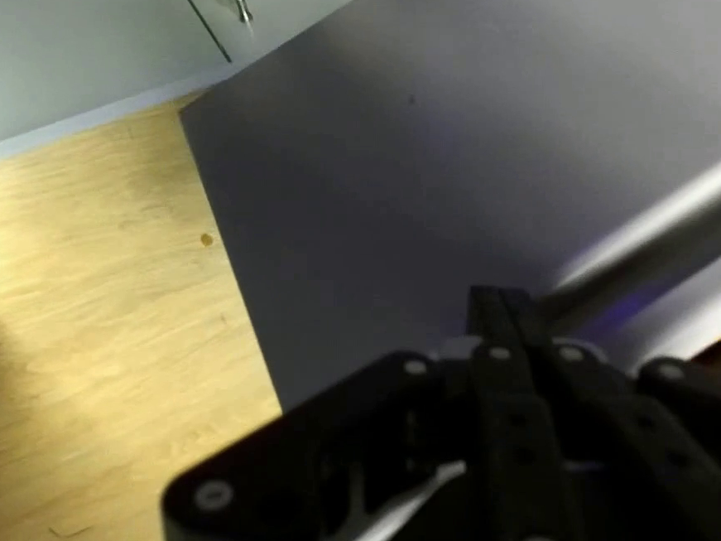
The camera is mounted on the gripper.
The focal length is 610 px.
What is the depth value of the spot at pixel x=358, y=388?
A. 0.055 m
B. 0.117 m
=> B.
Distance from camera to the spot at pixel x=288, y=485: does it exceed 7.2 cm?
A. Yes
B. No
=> A.
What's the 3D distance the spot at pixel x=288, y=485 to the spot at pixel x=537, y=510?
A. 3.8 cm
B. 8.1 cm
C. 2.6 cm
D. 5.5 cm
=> A.
